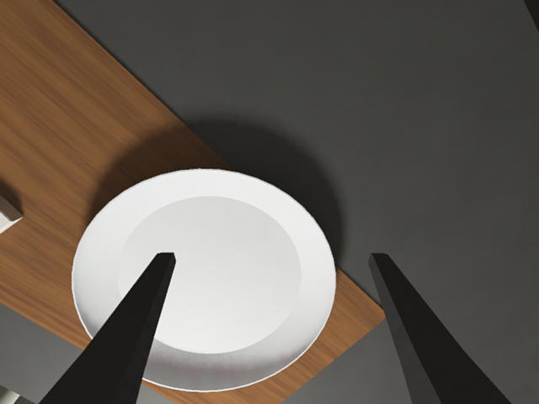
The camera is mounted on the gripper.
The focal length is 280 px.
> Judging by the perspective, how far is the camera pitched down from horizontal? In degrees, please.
71
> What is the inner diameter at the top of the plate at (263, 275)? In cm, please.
21.3
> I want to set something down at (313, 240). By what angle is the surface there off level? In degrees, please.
37
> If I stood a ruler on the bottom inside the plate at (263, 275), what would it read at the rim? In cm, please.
1.9
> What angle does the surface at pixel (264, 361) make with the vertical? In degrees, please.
54
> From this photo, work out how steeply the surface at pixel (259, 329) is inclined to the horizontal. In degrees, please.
0
